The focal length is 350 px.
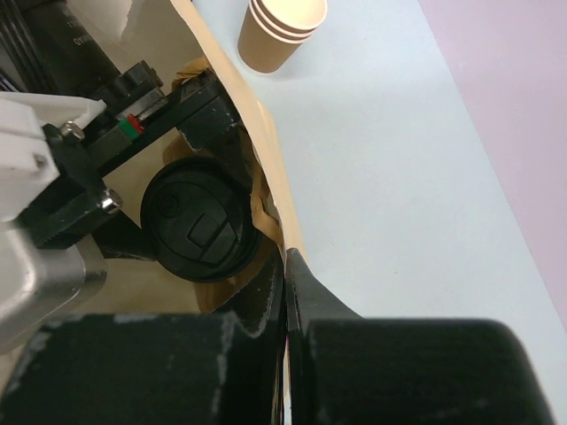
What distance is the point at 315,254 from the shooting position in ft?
1.477

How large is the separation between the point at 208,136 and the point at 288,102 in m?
0.378

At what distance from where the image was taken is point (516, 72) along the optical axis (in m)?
0.587

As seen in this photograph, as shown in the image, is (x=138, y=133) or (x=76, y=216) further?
(x=138, y=133)

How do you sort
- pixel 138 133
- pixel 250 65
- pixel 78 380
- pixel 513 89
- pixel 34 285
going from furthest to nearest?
pixel 513 89, pixel 250 65, pixel 138 133, pixel 34 285, pixel 78 380

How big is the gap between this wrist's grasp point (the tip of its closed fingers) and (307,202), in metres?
0.317

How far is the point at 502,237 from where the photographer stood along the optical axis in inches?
24.40

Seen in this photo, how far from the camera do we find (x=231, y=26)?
0.484m

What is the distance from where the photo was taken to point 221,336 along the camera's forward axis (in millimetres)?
35

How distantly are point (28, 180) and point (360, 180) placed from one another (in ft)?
1.535

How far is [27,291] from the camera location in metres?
0.078

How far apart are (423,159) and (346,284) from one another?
0.872 feet

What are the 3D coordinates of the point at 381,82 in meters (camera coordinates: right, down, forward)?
(0.164, -0.216, 0.584)

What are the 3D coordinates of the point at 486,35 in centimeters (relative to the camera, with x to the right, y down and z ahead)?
(36.0, -31.0, 61.0)

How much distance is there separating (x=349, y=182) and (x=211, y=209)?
1.004ft

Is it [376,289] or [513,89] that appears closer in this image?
[376,289]

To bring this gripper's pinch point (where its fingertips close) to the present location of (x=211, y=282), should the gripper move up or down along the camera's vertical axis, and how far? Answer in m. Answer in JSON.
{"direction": "down", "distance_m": 0.033}

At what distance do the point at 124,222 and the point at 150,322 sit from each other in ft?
0.703

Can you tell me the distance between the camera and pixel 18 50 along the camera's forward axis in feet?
0.413

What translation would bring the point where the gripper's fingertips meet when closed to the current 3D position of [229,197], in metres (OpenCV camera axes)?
(-0.035, -0.025, 0.081)

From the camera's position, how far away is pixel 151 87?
12.5 centimetres

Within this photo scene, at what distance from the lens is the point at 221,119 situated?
0.133 meters

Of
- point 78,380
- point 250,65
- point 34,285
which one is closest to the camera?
point 78,380

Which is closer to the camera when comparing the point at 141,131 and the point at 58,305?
the point at 58,305

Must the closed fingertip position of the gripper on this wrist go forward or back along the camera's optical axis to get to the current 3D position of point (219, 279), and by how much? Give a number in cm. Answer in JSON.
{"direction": "forward", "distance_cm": 9.3}

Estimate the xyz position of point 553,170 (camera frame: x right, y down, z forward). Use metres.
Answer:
(0.458, -0.068, 0.582)

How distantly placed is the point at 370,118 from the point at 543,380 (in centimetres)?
53.0
